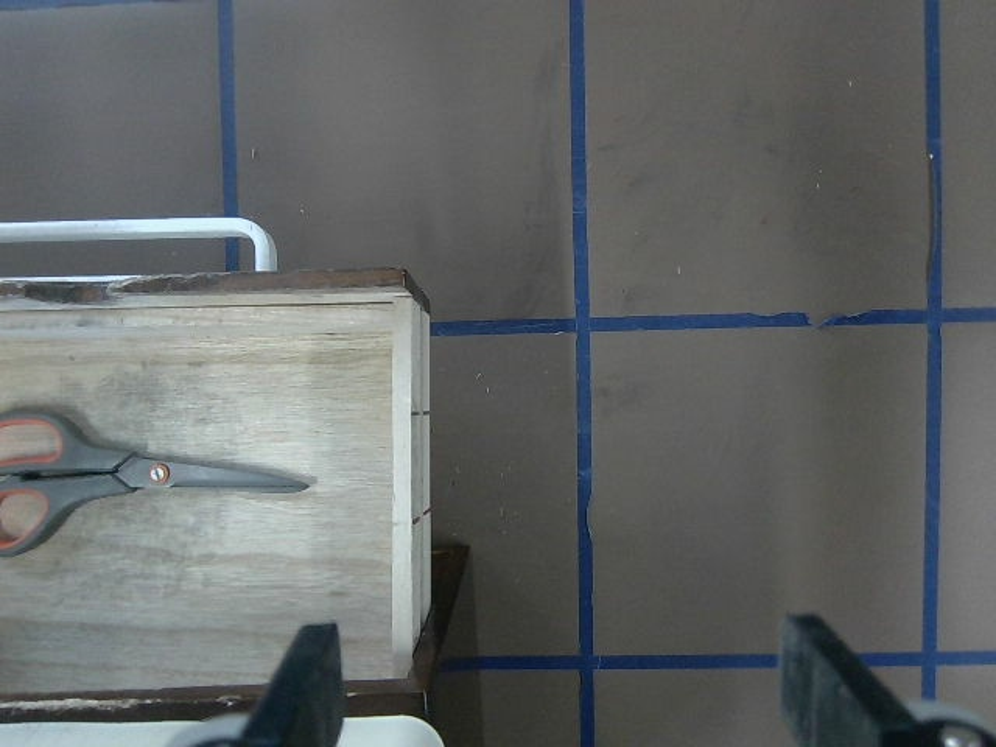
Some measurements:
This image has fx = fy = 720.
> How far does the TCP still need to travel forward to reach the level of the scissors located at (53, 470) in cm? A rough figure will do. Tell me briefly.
Roughly 23 cm.
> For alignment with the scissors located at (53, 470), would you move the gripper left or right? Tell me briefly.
Left.
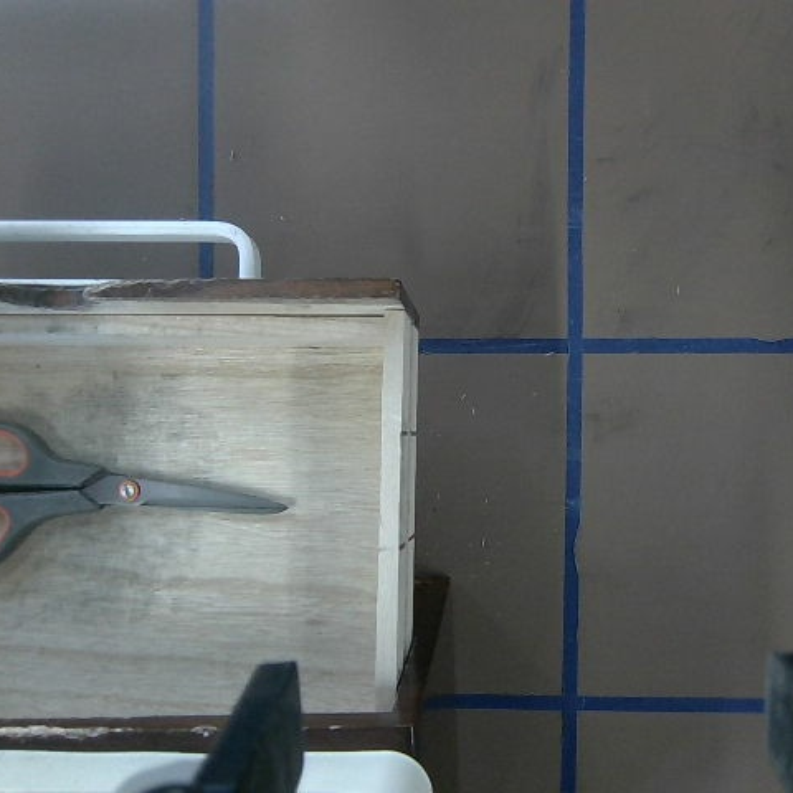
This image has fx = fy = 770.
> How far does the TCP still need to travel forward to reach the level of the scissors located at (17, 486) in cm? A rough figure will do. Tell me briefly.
Roughly 23 cm.
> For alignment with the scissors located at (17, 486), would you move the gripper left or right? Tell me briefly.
Left.
